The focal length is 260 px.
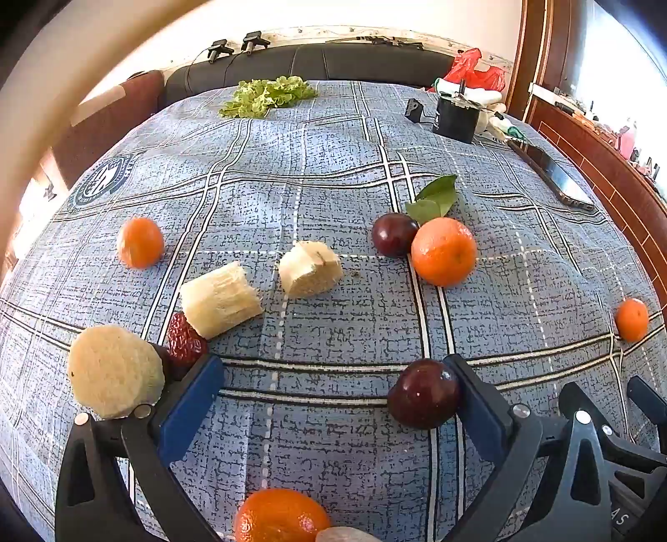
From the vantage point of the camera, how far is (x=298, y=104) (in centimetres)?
33.9

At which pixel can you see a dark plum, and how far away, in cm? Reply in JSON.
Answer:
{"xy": [423, 394], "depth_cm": 8.0}

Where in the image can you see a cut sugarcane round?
(115, 371)

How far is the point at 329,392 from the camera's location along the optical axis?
0.104 m

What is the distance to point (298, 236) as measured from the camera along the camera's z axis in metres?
0.157

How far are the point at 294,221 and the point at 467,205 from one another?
0.392 ft

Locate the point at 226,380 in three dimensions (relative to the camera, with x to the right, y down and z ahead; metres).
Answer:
(-0.049, 0.046, 0.105)

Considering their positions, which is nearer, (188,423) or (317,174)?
(188,423)

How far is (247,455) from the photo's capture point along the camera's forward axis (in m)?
0.085

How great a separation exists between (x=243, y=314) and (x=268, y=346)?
19mm

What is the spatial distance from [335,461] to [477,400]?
0.060m

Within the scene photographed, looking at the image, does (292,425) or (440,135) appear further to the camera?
(440,135)

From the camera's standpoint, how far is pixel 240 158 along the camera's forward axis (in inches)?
8.70

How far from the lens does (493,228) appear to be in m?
0.146

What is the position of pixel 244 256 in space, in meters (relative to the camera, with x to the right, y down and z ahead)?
(-0.053, -0.014, 0.148)

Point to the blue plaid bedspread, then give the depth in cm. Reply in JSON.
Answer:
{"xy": [325, 175], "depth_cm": 19.8}

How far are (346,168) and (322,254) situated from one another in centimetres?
11.2

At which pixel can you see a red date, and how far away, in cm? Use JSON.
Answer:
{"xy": [186, 340], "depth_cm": 10.1}

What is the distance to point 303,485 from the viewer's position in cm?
7.9

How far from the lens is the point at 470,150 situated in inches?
9.04

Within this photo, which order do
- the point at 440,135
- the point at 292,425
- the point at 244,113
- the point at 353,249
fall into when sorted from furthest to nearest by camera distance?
1. the point at 244,113
2. the point at 440,135
3. the point at 353,249
4. the point at 292,425
